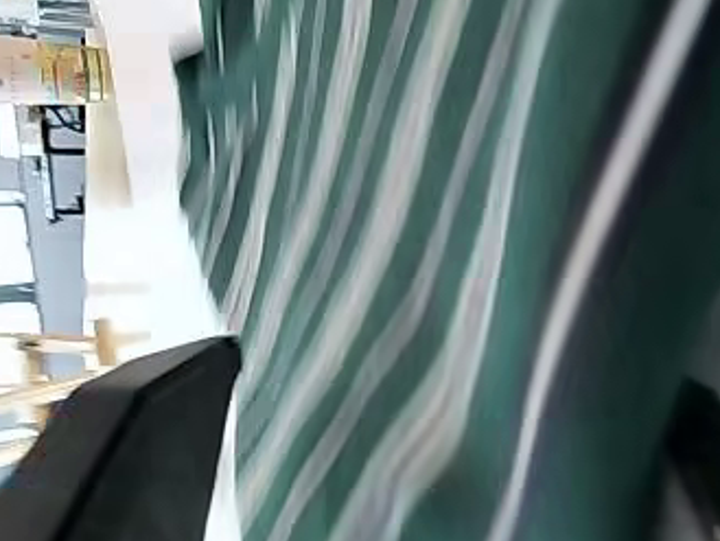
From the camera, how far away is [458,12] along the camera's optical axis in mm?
104

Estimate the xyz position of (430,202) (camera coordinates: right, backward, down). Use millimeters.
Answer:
(12, -111, -11)

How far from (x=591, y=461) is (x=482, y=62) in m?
0.058

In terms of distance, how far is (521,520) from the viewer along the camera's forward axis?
76mm

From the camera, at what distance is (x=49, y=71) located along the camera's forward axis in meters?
0.769

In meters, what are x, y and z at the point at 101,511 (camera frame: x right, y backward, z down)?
(-0.024, -0.062, 0.023)

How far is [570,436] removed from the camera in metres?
0.073

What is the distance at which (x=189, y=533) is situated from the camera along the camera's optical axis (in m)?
0.082

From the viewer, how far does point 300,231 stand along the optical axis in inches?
6.93

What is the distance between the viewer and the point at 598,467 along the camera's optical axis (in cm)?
7.1

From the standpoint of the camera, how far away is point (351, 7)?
144 millimetres

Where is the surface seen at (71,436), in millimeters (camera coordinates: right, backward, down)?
(-29, -68, 17)

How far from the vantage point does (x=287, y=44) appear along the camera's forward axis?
0.185 meters
